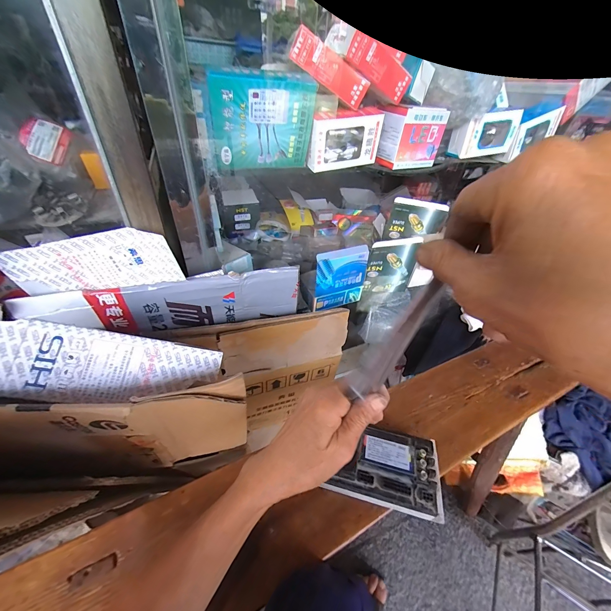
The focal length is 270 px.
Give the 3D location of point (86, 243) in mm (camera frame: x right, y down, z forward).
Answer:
(-276, -78, 346)

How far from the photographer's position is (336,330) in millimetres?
529

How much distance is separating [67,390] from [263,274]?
0.270 m

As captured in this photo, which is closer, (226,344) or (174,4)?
(174,4)

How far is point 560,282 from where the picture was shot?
0.089 meters

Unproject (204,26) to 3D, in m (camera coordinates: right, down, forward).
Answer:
(-0.400, -1.106, 1.088)

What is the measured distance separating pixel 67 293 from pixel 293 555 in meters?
0.435

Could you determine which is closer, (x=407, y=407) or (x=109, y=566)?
(x=109, y=566)

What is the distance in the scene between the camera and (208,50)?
1.102 meters

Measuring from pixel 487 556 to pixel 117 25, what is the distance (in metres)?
1.125

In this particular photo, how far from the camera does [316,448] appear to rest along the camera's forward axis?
8.76 inches

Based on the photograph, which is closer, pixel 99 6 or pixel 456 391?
pixel 99 6

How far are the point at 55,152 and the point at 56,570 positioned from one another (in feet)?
1.862

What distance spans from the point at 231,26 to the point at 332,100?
1.383m

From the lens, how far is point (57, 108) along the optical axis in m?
0.552

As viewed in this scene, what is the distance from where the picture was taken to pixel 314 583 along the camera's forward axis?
10.56 inches

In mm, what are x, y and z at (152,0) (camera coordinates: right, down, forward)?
(-146, -293, 263)

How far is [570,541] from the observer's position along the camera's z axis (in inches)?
27.24

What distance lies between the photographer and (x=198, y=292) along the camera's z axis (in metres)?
0.424

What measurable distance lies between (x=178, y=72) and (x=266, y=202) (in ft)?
4.218

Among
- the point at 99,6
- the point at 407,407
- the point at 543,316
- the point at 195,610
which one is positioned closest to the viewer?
the point at 543,316

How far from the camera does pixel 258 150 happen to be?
0.397 metres

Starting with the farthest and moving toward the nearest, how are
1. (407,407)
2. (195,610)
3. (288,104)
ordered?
1. (407,407)
2. (288,104)
3. (195,610)
